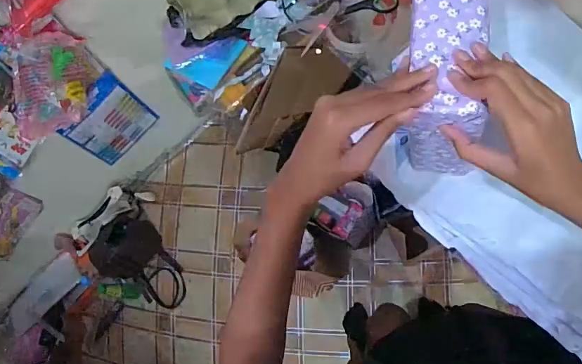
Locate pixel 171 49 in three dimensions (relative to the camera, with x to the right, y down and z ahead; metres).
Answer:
(-0.348, -0.340, 1.126)

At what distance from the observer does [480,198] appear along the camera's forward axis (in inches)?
17.66

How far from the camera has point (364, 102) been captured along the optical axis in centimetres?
31.5

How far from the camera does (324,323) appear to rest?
1448mm

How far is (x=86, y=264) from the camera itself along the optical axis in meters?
1.590

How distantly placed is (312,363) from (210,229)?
59.8 cm

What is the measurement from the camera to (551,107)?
0.899 feet

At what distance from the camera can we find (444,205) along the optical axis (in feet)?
1.546

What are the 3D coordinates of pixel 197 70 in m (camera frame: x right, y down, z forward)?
(-0.256, -0.275, 1.088)

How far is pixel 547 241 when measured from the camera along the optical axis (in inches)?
16.19

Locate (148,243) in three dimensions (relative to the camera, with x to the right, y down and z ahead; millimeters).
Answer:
(-567, 246, 1617)

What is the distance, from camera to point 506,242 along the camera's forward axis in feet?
1.415

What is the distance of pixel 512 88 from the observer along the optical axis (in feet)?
0.891
